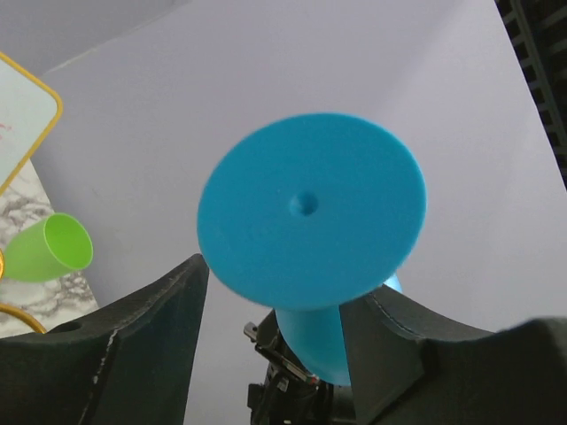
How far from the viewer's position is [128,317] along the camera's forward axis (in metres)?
0.081

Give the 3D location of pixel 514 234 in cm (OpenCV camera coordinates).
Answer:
(43.6, 3.3, 65.8)

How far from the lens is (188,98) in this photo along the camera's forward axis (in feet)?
2.287

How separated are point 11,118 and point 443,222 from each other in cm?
69.6

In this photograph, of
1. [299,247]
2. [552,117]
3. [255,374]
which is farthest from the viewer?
[552,117]

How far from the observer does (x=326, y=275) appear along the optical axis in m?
0.096

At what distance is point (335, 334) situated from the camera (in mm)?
169

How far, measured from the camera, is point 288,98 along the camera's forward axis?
673mm

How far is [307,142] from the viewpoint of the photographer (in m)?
0.117

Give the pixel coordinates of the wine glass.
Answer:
[310,208]

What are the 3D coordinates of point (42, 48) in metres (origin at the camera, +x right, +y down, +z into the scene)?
(-0.457, -0.315, 0.642)

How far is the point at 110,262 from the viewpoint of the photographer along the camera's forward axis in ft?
2.446

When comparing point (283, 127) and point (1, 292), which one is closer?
point (283, 127)

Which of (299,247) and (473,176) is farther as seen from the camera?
(473,176)

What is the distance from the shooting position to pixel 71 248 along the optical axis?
1.665 feet

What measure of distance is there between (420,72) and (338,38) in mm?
165

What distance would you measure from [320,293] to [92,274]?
0.782 m

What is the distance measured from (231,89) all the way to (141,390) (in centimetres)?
67.6
